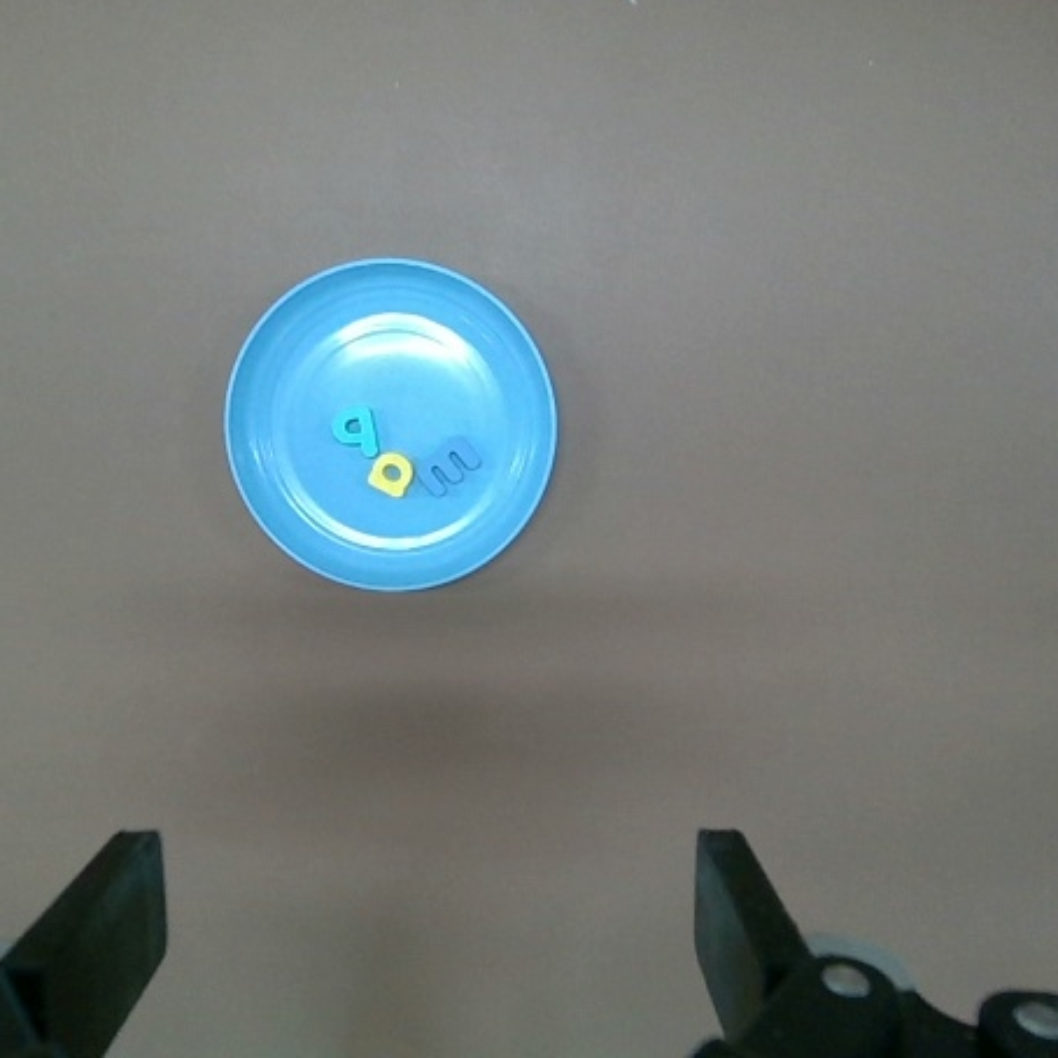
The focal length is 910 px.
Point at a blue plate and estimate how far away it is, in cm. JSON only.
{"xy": [392, 399], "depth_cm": 55.5}
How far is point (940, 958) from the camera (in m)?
0.612
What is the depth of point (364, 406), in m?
0.554
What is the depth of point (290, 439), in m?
0.555
